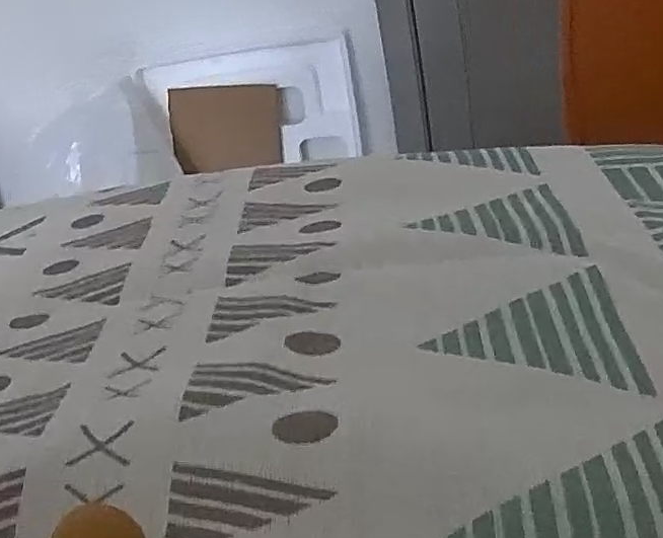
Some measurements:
1. Please report the distance between the lens and point (482,483). Use meters. Tell me briefly.
Its depth is about 0.20 meters.
2. what depth is point (324,42) at
Use meters. Tell me briefly.
Maybe 1.54 meters.
3. I'm trying to figure out how much farther back point (330,78) is than point (315,270). Any idea (meters)? Tell me briefly.
Roughly 1.27 meters.
4. What's the depth of point (434,41) in this frame (meters)? Tell me briefly.
About 1.53 meters.
5. the depth at point (2,187) (meters)? Tell me briefly.
1.77 meters, roughly.
6. Give me the depth of point (438,126). Use meters. Tell me briefly.
Maybe 1.62 meters.
